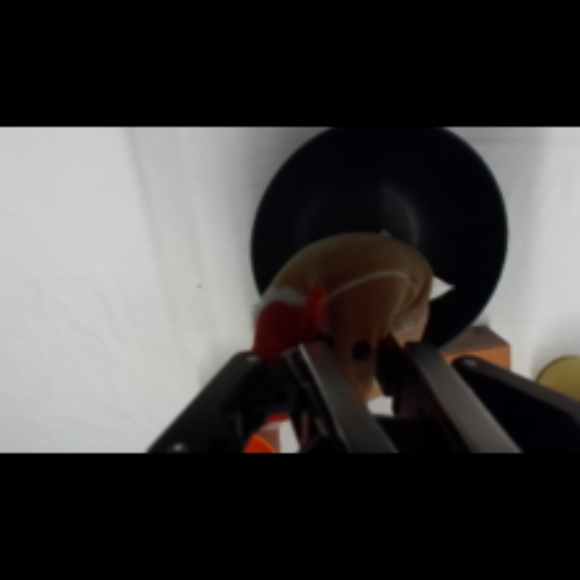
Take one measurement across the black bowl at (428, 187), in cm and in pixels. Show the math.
True size ≈ 16.7 cm
Opposite edges: (269, 185), (504, 257)
Size in pixels = √((504 - 269)² + (257 - 185)²) = 246 px
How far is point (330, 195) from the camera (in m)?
0.262
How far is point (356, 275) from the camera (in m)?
0.136
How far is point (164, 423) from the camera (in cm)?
34.0
